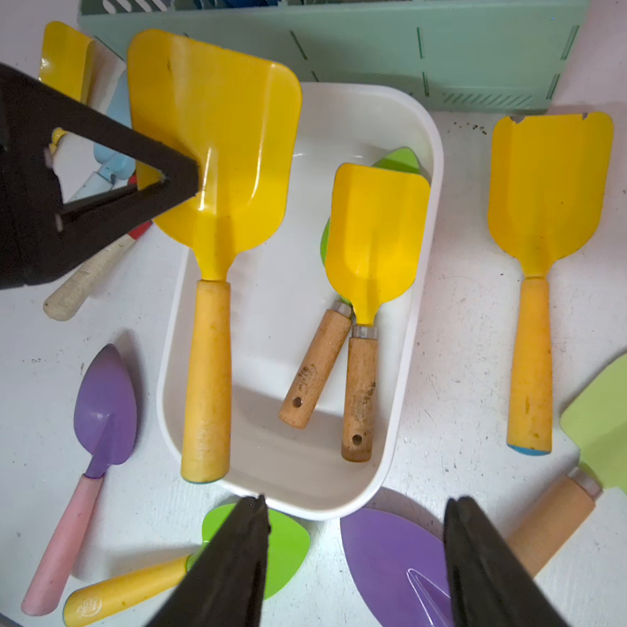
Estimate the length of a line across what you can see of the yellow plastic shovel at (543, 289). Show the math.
Real size ≈ 20.4 cm
Endpoints: (535, 454), (553, 116)
Size in pixels = √((553 − 535)² + (454 − 116)²) = 338 px
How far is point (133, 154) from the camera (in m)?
0.151
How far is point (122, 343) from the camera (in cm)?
33.8
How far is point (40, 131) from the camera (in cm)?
11.5
